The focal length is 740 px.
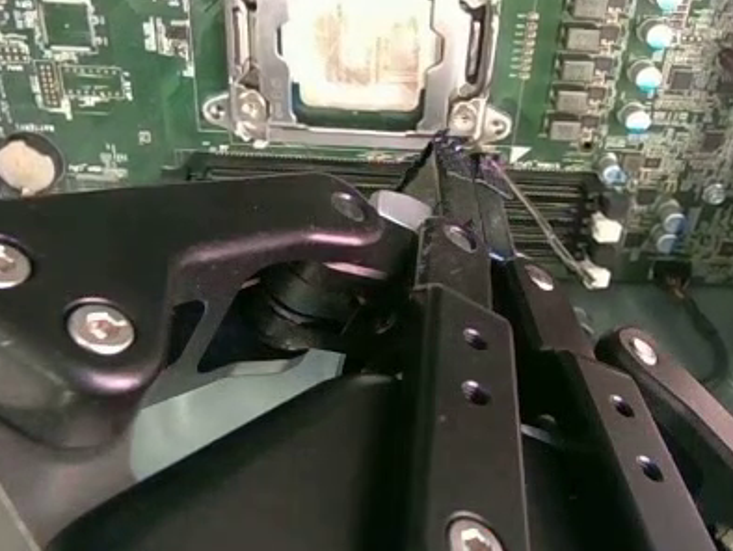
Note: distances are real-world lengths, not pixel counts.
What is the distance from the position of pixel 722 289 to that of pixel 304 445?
0.25 m

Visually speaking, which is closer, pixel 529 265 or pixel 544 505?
pixel 544 505

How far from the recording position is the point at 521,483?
73 millimetres

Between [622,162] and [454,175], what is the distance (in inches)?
4.92

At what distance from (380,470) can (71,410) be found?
0.03m

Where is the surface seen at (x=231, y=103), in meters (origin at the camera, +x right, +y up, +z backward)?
(-0.043, 0.056, -0.238)

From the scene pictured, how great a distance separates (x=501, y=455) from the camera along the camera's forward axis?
0.07m

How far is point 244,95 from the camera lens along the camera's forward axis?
0.24 m

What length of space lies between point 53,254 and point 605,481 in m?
0.06

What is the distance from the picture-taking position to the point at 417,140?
24.7 centimetres

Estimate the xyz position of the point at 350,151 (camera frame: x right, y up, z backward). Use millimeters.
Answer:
(-5, 43, -252)

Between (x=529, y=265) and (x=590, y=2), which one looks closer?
(x=529, y=265)

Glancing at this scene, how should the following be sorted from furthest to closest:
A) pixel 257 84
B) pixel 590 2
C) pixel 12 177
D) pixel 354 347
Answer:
1. pixel 12 177
2. pixel 257 84
3. pixel 590 2
4. pixel 354 347

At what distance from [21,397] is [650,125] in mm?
224

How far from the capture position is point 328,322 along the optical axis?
0.366 feet

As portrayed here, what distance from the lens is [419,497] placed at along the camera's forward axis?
0.217 feet

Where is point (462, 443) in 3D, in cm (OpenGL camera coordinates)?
(1.0, -1.7, -7.4)

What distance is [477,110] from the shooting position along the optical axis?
23.7 centimetres

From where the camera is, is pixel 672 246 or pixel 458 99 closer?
pixel 458 99

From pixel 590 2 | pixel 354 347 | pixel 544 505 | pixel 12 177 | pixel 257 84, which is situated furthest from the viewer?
pixel 12 177

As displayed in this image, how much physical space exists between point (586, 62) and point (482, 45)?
3.3cm

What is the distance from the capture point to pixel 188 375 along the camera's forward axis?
0.10 m

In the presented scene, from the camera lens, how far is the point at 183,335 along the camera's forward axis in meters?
0.09
